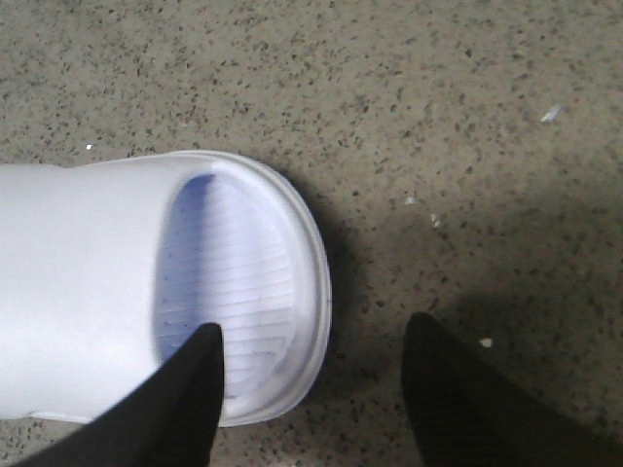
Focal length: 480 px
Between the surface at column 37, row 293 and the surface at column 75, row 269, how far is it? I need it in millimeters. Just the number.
13
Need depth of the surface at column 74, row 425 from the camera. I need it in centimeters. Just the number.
18
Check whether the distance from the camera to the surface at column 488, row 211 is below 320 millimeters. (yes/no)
Yes
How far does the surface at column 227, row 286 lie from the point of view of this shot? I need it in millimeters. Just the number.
163
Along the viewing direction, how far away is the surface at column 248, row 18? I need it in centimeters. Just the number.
22
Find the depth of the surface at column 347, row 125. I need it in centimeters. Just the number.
18
